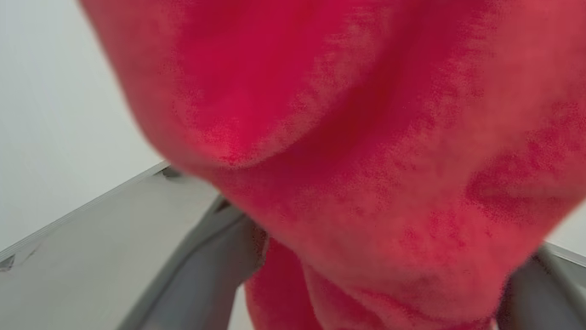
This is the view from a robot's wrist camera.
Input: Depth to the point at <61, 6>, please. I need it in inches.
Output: around 23.5 inches
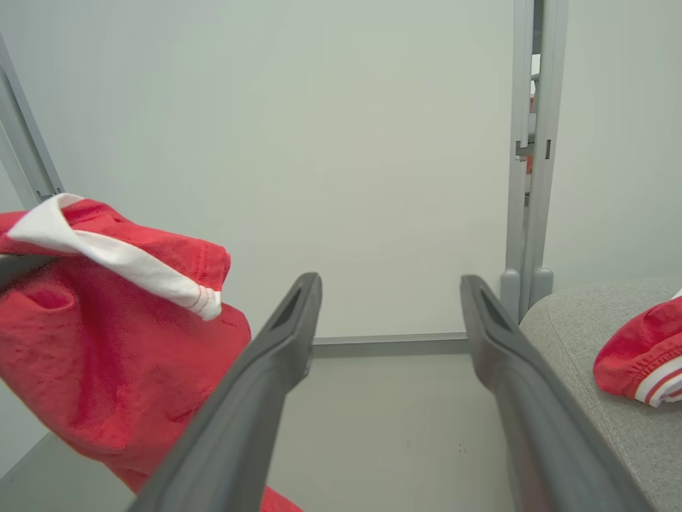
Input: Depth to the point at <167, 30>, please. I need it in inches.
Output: around 24.6 inches
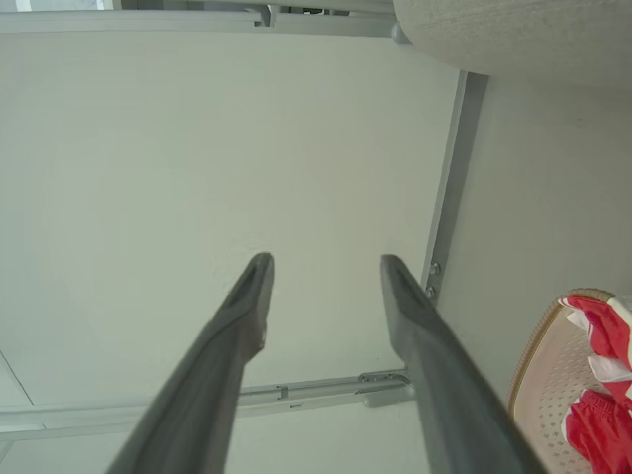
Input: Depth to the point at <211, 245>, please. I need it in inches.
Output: around 22.6 inches
